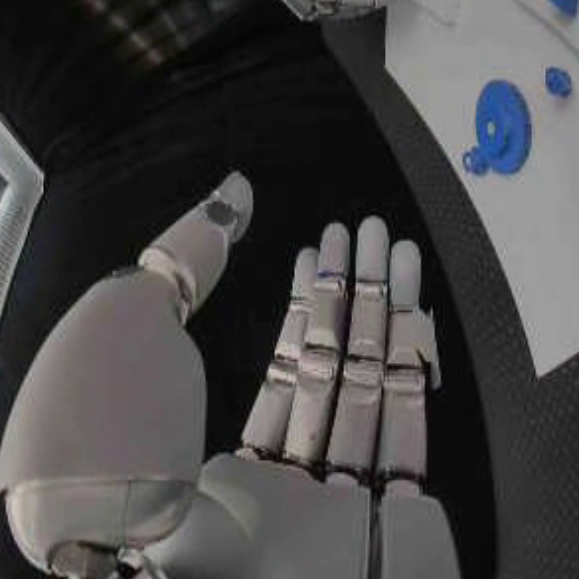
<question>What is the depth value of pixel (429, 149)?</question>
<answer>around 32.4 cm</answer>
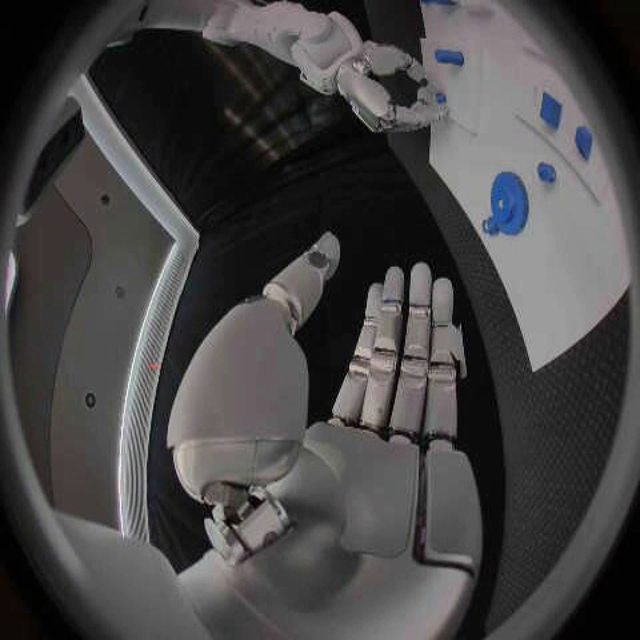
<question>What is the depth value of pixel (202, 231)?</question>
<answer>around 153.7 cm</answer>
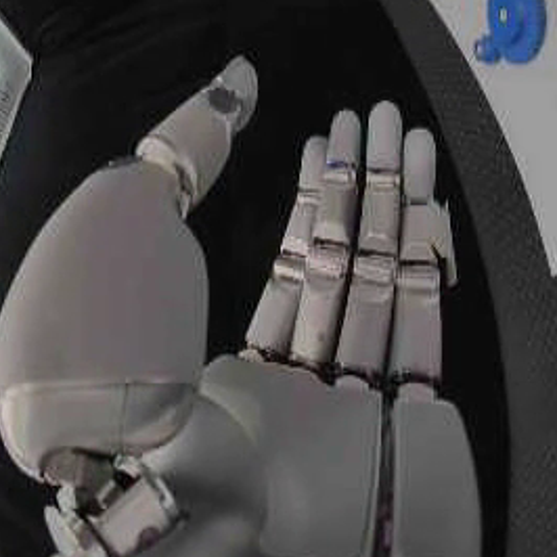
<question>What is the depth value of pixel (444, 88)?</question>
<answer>around 29.5 cm</answer>
